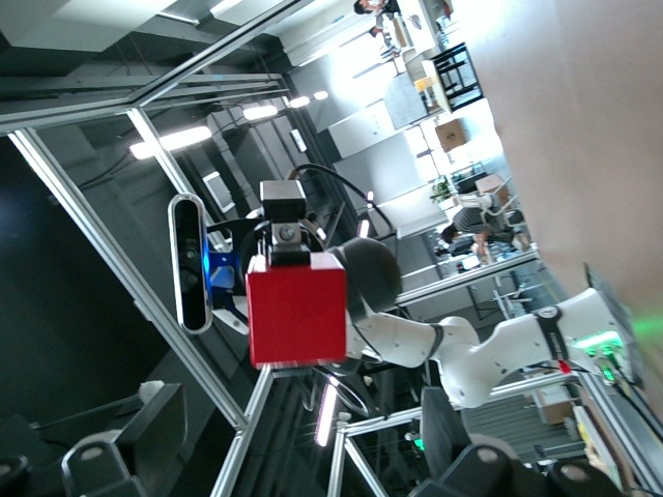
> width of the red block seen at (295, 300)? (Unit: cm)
around 5 cm
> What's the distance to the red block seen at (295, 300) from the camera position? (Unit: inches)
around 8 in
